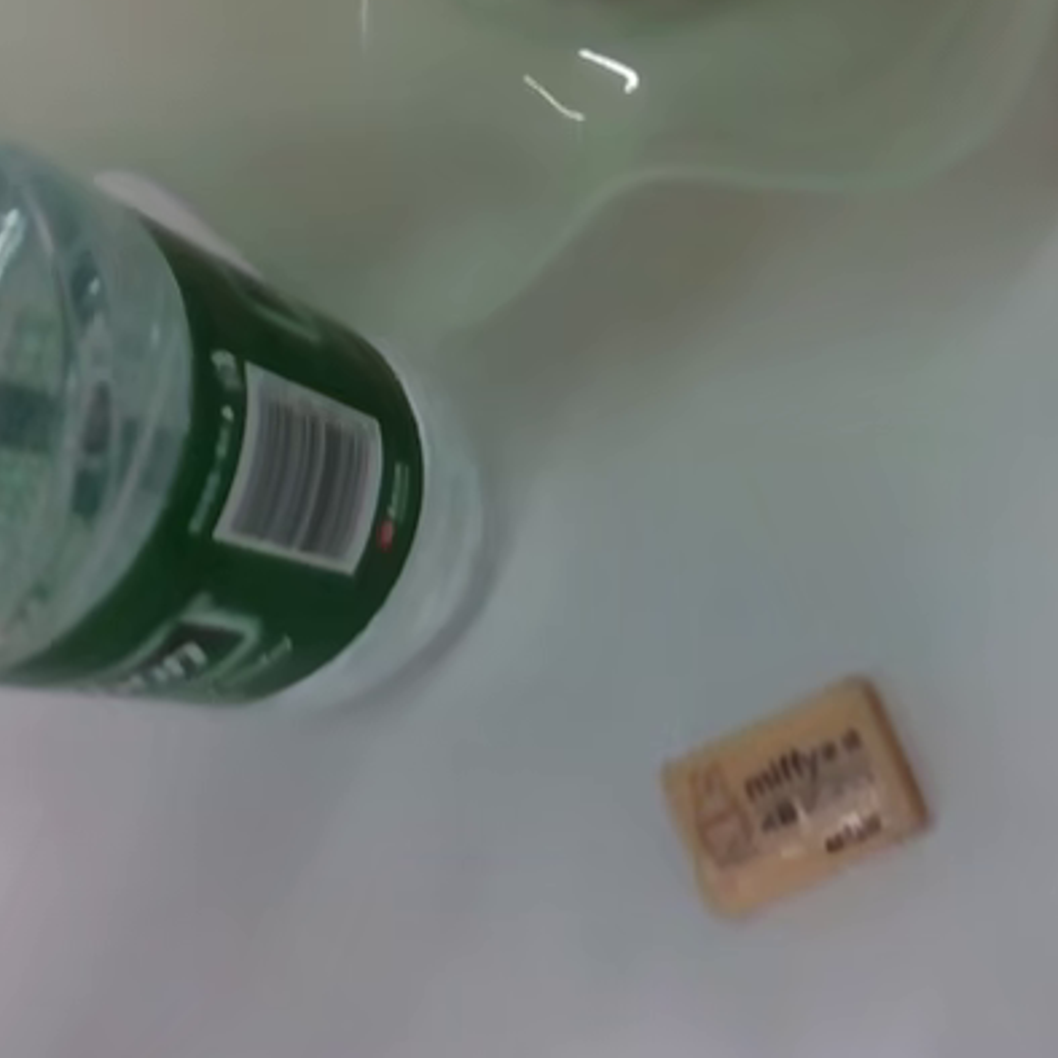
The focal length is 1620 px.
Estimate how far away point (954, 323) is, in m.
0.241
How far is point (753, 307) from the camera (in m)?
0.250
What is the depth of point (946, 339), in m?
0.241
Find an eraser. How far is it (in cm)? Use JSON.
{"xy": [796, 790], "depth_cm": 22.1}
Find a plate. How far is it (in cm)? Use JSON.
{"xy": [763, 92], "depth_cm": 25.6}
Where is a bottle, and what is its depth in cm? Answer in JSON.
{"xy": [132, 498], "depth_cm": 17.2}
